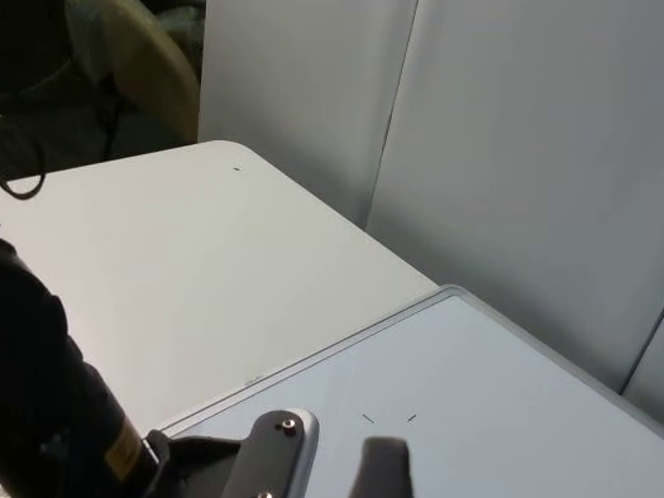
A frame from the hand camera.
How far off is point column 109, row 75 from whoever took this picture?

2093 mm

how far away is point column 464, row 61 from the camera in this shot

851 mm

So which is further, point column 590, row 253 or point column 383, row 261?

point column 383, row 261

Please report the distance between the lens and point column 301, row 360.

735 mm

How far away does point column 496, row 324 sit from the point where this was shot?

836 mm

How far back from the lens is point column 168, row 129?

2079 mm

distance from point column 168, row 129 to point column 496, row 324?

1442 mm

